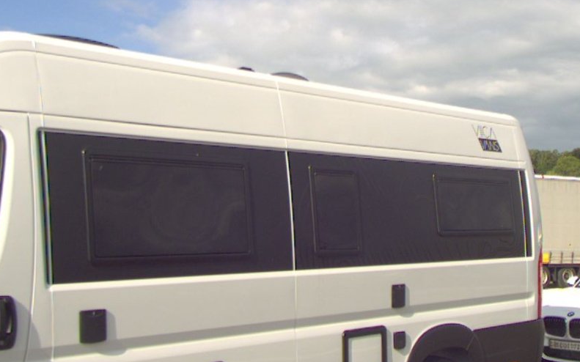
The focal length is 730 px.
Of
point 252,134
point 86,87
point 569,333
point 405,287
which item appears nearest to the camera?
point 86,87

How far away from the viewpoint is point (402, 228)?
4.62 m

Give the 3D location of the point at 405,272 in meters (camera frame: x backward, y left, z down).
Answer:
(-4.67, -0.74, 0.57)

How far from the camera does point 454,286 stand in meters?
4.99

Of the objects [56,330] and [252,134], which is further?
[252,134]

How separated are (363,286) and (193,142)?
1.44 meters

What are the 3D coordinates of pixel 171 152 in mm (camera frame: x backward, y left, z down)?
(-3641, 589, -134)

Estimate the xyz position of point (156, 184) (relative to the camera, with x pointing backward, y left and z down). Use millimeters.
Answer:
(-3545, 648, 17)

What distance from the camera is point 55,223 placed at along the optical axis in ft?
10.5

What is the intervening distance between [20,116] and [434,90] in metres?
2.81

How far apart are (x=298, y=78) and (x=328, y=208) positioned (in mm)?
769

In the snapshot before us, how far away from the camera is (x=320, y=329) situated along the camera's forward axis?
164 inches

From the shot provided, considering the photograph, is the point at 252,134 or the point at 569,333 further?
the point at 569,333

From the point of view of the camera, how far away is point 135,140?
3.53m

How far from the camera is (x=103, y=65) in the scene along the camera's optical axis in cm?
353

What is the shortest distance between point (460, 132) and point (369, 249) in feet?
4.32

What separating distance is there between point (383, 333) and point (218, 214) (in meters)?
1.30

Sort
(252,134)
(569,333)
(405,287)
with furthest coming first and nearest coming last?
(569,333) > (405,287) > (252,134)

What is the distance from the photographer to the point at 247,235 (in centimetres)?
387

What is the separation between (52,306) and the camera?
3.14 meters

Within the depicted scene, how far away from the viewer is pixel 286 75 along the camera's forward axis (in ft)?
14.1

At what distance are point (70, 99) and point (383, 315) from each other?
2.29 m

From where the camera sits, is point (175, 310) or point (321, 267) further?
point (321, 267)
